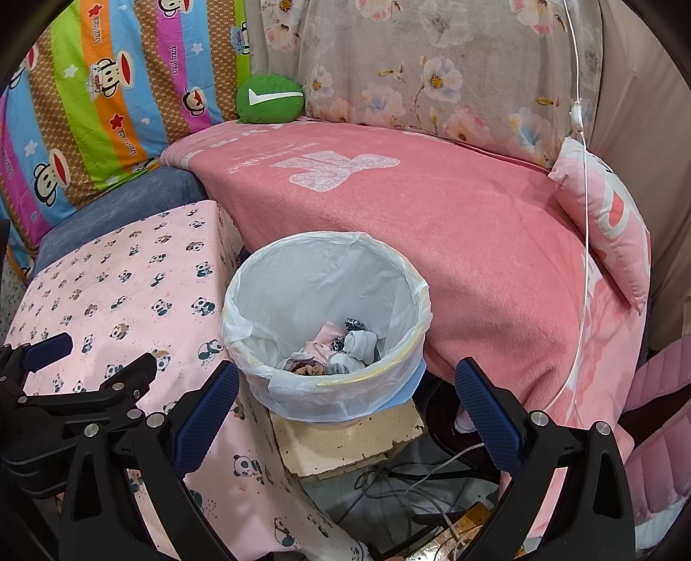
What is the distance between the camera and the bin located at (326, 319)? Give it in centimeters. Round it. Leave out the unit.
48
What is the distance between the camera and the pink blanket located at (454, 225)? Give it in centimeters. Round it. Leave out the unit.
38
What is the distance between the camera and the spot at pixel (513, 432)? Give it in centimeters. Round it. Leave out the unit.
6
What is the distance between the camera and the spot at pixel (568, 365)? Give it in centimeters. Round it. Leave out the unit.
23
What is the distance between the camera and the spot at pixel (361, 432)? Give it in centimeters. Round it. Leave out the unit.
42
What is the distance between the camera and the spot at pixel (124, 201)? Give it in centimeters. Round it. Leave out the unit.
64
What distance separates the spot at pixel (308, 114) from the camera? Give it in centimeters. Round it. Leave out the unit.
111
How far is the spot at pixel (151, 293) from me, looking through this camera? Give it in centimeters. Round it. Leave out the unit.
32
